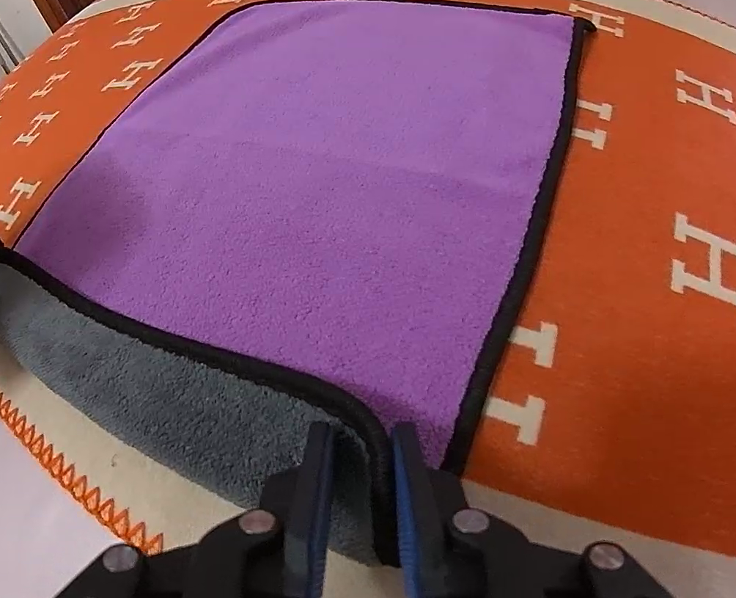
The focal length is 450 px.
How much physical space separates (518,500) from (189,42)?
0.413 metres

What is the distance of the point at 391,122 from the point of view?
21.6cm

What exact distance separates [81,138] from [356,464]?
1.065ft

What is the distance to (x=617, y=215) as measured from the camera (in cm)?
17.5

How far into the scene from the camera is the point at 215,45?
299 millimetres

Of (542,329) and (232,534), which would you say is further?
(542,329)

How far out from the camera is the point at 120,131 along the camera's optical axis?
0.860 ft

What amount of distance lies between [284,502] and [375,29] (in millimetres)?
295

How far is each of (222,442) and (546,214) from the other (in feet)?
0.505

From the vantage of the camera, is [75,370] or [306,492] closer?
[306,492]

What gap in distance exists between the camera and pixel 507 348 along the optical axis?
153 mm

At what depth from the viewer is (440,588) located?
6.4cm

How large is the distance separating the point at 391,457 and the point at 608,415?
0.080 meters

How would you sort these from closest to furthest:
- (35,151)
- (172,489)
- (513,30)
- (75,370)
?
(172,489), (75,370), (513,30), (35,151)

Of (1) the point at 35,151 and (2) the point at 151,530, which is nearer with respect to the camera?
(2) the point at 151,530

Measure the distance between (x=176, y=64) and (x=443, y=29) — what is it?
20.4cm

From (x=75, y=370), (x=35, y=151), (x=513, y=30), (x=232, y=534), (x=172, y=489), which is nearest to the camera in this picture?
(x=232, y=534)

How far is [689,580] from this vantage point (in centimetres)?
10.0

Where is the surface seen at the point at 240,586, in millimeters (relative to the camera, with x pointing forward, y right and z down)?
(59, -20, 46)

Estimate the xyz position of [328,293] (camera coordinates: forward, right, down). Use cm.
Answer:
(17.1, -1.5, -0.2)

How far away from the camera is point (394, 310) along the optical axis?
164mm

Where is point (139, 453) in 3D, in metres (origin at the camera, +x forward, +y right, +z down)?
(0.154, -0.090, 0.060)

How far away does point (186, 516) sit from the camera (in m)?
0.139
